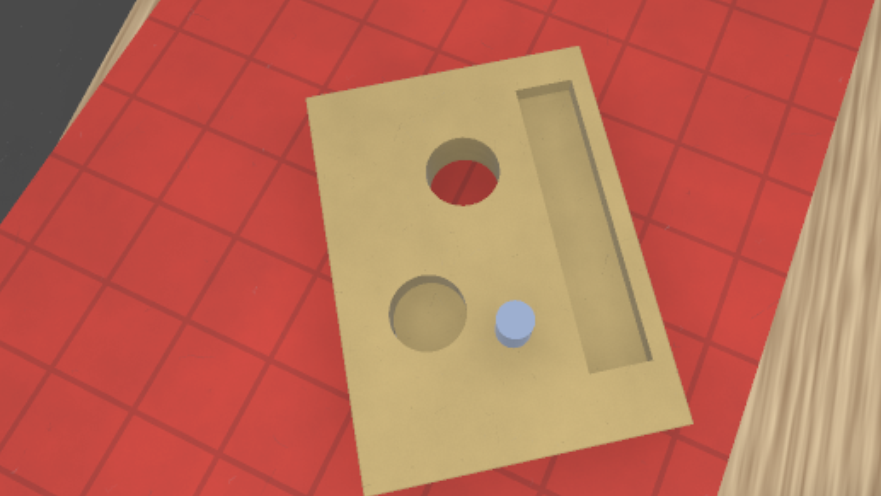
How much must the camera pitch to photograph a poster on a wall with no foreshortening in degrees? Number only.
72

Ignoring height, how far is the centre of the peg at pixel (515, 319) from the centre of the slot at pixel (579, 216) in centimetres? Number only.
6.4

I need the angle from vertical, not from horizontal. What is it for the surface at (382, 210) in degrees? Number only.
90

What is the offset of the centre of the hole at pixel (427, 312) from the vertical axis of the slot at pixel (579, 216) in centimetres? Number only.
8.6

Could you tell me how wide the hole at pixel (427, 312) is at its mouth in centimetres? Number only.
3.6

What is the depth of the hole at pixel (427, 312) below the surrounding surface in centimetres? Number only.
1.6

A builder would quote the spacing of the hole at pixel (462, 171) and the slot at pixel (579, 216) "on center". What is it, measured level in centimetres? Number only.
6.1

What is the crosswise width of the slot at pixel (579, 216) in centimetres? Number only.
3.0

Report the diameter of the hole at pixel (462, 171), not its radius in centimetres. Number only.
3.7

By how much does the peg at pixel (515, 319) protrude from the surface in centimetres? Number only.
2.5

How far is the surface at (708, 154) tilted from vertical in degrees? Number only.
90

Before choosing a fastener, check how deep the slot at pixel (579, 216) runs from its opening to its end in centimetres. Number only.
1.0

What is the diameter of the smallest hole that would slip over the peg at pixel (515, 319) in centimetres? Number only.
1.7

